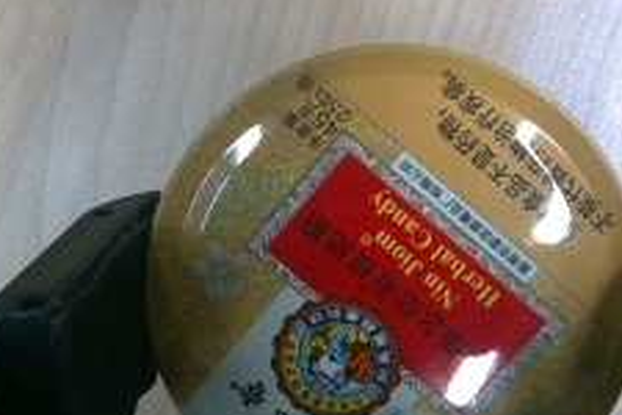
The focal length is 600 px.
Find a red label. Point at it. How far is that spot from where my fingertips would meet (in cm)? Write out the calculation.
Where the fingertips would meet: at (377, 253), depth ≈ 11.4 cm
Red label: at (360, 244), depth ≈ 8.0 cm
Ahead = object depth - fingertip depth = 8.0 - 11.4 = -3.4 cm
Right of the fingertips ≈ -0.5 cm
Down from the fingertips ≈ -0.3 cm
Total distance = √(ahead² + right² + down²) = √((-3.4)² + (-0.5)² + (-0.3)²) = 3.4 cm
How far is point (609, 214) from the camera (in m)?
0.080
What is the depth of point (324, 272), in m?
0.081
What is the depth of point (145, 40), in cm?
14.0
